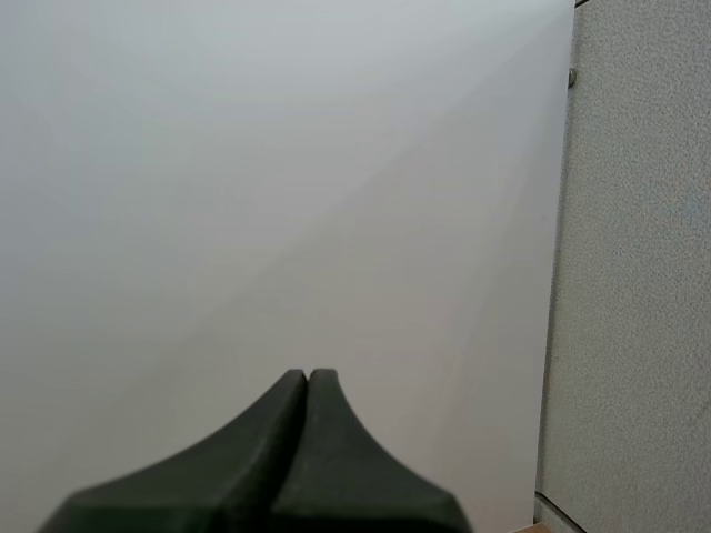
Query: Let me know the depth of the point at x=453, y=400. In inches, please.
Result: It's 19.5 inches away.
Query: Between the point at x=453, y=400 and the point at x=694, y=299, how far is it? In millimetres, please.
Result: About 254 millimetres, straight-line.
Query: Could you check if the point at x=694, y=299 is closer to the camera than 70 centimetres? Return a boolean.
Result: true
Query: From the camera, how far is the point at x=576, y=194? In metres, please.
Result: It's about 0.474 metres away.
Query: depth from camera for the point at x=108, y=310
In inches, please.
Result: Estimated at 14.3 inches.
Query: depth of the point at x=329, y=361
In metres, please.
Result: Its depth is about 0.436 metres.
